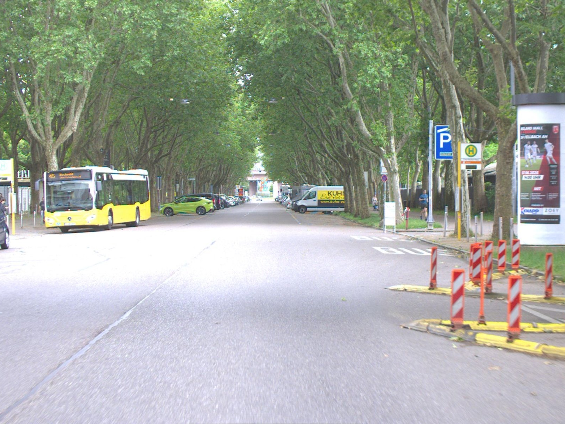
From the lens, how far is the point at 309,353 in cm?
1176

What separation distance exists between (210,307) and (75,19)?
5421cm

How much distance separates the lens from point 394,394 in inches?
371

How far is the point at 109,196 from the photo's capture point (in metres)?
57.7

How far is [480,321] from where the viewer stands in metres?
15.3

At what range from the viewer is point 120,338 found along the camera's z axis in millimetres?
12848

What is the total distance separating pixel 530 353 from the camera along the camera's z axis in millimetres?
12061

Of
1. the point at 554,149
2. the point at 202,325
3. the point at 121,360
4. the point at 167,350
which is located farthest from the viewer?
the point at 554,149

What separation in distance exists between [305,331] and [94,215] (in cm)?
4367

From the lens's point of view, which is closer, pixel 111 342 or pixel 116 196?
pixel 111 342

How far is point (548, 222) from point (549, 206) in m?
0.41

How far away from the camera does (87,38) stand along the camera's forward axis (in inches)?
2412

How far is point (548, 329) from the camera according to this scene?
45.6ft

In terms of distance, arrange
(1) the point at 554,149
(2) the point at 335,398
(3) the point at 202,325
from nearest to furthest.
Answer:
1. (2) the point at 335,398
2. (3) the point at 202,325
3. (1) the point at 554,149

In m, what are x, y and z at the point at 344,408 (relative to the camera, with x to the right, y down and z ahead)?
(0.45, 1.43, 8.83)

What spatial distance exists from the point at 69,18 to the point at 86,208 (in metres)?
13.7

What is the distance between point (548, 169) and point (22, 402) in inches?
929

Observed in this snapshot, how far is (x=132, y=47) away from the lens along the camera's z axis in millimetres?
72194

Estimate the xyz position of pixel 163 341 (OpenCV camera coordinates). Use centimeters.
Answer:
(-124, 134, 1257)

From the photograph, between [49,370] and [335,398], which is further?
[49,370]

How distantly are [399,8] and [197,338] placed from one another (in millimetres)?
33626

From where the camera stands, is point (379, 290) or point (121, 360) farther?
point (379, 290)

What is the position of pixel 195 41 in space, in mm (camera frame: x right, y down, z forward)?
(-4654, -9078, 64769)
